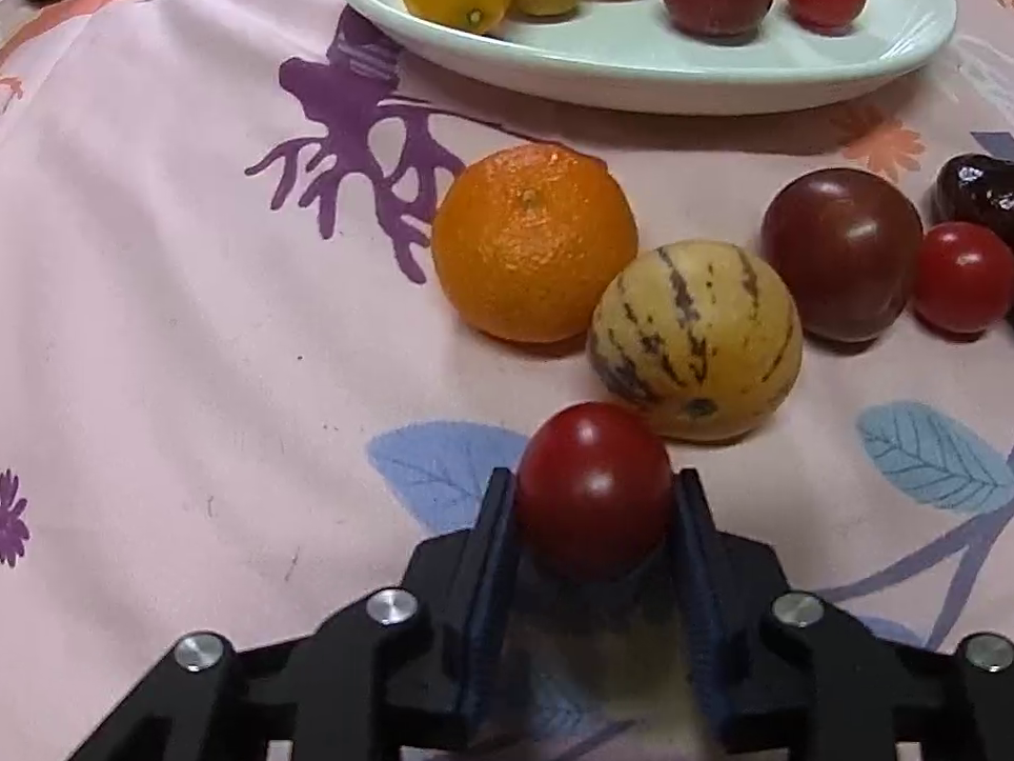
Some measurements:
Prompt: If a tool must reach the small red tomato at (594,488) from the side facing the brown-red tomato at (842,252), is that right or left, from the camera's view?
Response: right

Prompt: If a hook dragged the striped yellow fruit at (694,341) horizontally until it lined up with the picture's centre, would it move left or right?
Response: left

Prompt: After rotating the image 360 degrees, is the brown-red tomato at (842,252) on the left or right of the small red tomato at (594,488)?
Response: right

